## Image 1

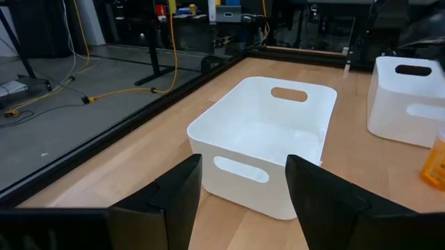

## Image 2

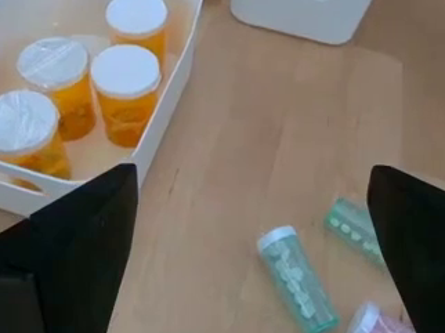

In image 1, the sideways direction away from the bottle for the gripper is left.
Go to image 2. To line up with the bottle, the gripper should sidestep left.
